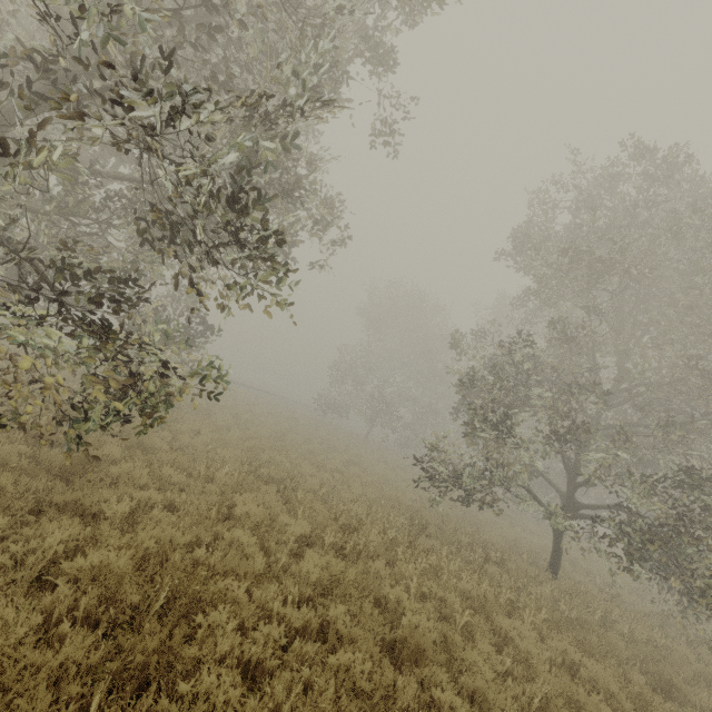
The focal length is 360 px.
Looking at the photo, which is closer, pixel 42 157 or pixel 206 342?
pixel 42 157

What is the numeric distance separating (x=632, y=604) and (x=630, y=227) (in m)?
13.2

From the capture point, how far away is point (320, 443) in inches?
831

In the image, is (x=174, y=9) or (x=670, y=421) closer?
(x=174, y=9)

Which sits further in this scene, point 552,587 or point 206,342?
point 206,342

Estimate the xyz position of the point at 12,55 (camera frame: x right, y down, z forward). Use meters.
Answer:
(-4.02, -3.53, 4.17)

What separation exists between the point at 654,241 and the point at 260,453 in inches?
547

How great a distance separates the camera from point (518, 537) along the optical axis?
1606 centimetres

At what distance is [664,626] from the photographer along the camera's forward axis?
11.0 meters

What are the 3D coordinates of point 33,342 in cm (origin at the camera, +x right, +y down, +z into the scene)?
(-406, -18, 449)

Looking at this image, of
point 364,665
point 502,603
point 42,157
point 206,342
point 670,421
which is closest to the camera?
point 42,157

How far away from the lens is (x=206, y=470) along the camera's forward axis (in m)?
8.39

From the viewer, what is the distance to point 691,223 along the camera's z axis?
31.9 feet

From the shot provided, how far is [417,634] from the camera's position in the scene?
483cm

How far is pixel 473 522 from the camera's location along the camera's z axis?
51.4ft

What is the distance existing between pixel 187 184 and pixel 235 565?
4.95m

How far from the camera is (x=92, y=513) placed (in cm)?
525

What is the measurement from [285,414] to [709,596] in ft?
85.2

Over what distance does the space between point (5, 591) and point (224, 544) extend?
8.78 feet

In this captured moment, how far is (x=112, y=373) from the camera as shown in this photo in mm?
5086

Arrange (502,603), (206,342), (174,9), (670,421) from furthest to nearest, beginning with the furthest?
(206,342) → (670,421) → (502,603) → (174,9)

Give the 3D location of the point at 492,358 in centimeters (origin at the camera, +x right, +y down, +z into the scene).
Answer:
(629, 13, 1644)

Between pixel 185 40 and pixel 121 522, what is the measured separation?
24.8 ft
